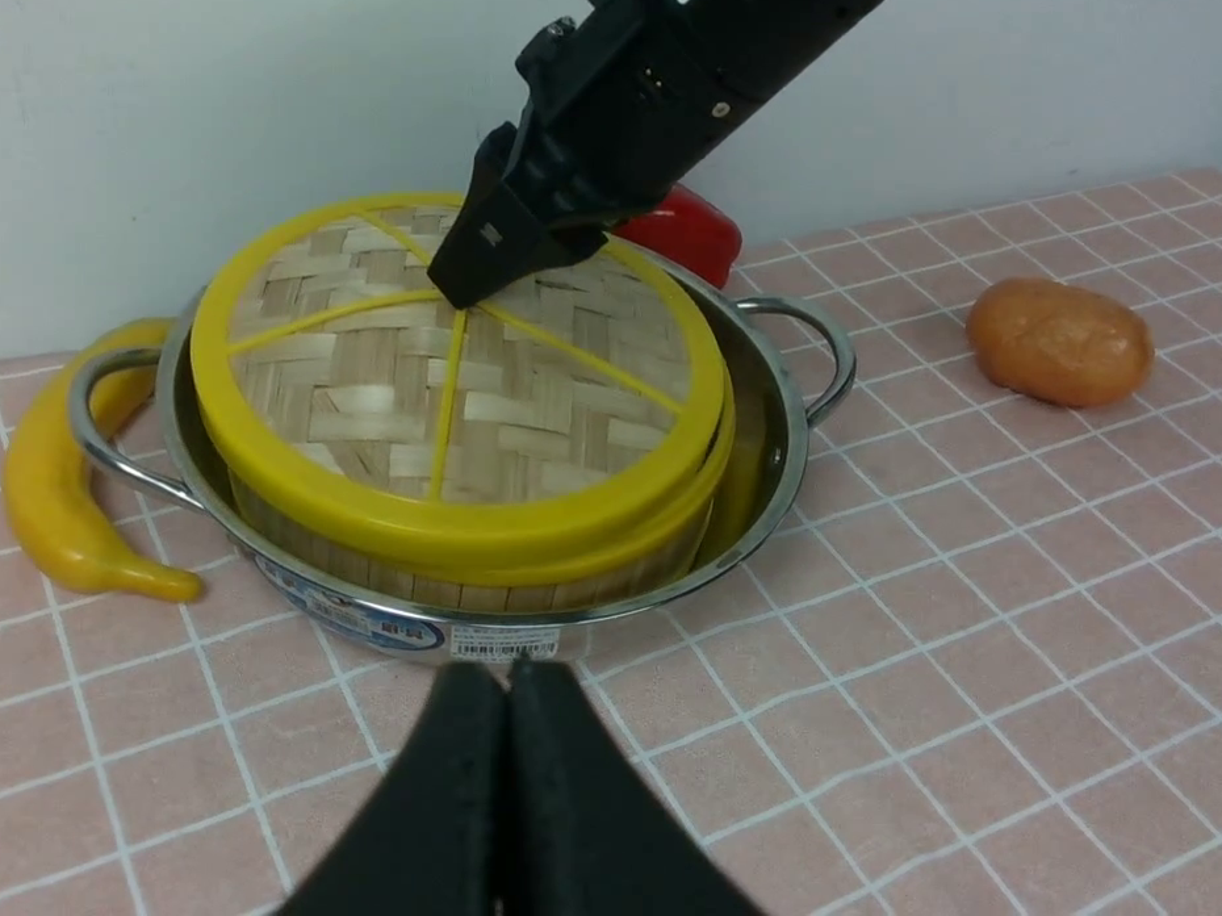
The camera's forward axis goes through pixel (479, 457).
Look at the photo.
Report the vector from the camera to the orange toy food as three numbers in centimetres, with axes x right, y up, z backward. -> 30.6, 6.1, -62.8
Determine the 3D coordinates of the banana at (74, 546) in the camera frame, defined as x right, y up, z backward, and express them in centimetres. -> -16.4, -3.6, -47.9
